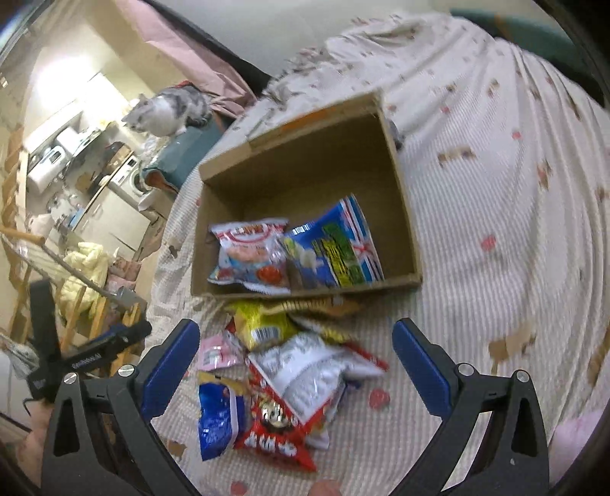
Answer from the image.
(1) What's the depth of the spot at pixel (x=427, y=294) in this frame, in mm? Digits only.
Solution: 222
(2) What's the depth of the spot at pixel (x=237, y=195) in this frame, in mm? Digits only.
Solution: 389
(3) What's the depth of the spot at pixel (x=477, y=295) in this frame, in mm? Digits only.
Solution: 188
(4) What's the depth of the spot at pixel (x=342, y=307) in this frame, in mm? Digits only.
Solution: 223
